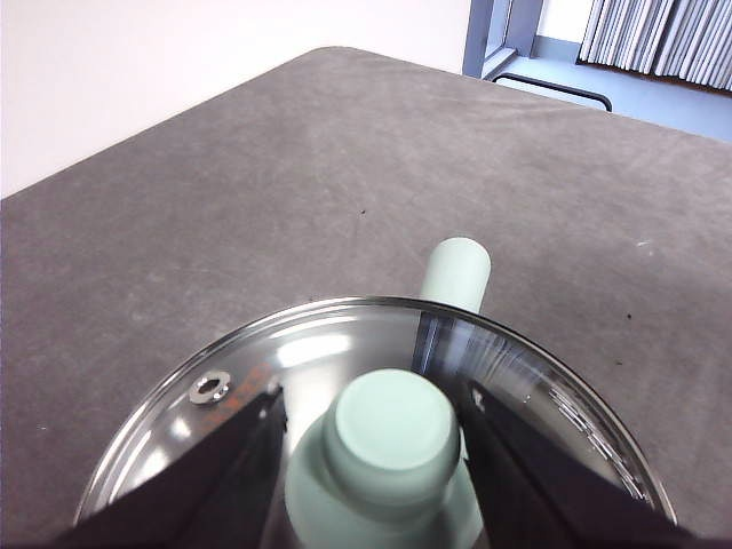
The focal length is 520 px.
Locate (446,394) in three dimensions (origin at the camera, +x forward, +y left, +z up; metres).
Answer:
(0.175, -0.024, -0.040)

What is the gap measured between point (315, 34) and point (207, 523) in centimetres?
80.7

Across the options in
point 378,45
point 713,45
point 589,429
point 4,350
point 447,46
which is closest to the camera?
point 589,429

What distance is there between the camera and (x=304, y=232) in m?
0.46

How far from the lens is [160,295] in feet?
1.30

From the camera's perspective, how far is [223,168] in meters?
0.53

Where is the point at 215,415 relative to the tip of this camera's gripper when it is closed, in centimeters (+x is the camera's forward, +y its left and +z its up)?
(3.7, 5.0, -1.4)

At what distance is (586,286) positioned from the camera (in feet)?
1.39

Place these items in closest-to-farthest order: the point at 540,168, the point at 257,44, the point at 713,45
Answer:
the point at 540,168 < the point at 257,44 < the point at 713,45

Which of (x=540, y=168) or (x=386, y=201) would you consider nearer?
(x=386, y=201)

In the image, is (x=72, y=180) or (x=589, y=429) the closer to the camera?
(x=589, y=429)

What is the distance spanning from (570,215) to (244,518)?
1.522ft

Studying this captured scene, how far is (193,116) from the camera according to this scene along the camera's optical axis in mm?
616

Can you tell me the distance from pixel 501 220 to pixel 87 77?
16.69 inches

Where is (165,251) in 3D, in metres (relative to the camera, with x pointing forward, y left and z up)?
(0.435, 0.174, 0.020)

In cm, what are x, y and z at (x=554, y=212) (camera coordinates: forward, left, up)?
(50.0, -17.2, 6.1)

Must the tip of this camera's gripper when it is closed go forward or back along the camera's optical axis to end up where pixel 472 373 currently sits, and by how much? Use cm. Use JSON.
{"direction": "forward", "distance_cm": 5.3}

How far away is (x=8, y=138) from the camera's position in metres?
0.47

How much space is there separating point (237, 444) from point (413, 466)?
1.43 inches

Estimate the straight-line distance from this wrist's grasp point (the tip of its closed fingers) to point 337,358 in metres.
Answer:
0.06

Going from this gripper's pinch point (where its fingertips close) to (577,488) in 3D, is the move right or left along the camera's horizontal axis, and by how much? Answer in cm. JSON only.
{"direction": "right", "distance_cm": 2.9}

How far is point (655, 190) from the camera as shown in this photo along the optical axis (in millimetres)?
535

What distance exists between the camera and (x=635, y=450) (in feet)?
0.48

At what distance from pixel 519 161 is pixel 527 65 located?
243.7cm

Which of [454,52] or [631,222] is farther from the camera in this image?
[454,52]

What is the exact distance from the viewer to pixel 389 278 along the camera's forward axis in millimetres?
422

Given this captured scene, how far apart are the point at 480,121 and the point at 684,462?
0.44 m
